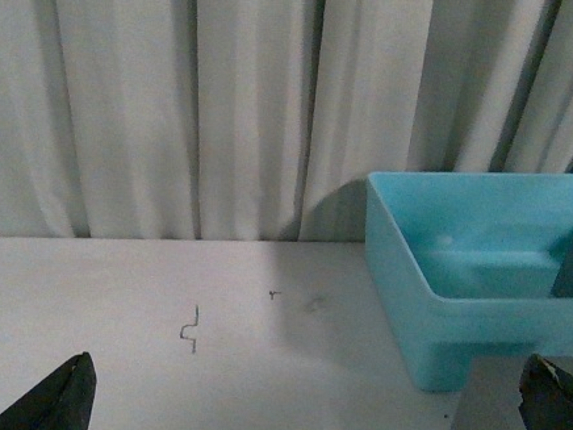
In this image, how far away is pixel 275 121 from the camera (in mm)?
565

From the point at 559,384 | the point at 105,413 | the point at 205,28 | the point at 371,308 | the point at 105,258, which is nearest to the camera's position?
the point at 559,384

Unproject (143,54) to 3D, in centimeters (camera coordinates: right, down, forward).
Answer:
(-14.0, -15.7, 51.7)

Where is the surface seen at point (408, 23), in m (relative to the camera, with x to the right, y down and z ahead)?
(0.115, -0.182, 0.519)

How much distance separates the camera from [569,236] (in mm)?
647

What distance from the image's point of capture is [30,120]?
54.0 centimetres

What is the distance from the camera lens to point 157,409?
1.338 ft

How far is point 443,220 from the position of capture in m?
0.624

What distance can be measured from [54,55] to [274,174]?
25.9 centimetres

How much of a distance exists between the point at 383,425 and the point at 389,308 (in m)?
0.129

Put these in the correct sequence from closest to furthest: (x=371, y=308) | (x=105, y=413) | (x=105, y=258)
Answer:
(x=105, y=413), (x=371, y=308), (x=105, y=258)

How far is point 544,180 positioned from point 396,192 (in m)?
0.168

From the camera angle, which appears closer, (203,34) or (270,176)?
(203,34)

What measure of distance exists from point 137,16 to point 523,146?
1.412 ft

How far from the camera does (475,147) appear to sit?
1.966 ft

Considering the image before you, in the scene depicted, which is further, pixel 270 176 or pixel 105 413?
pixel 270 176

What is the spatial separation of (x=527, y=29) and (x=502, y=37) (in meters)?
0.024

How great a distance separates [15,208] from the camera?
592 millimetres

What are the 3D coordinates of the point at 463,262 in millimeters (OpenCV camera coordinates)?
(206, 56, 624)

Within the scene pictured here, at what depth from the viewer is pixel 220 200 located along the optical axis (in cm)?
61.3

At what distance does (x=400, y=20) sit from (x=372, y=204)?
18.0cm

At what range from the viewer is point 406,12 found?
513 millimetres

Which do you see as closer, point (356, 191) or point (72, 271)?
point (72, 271)
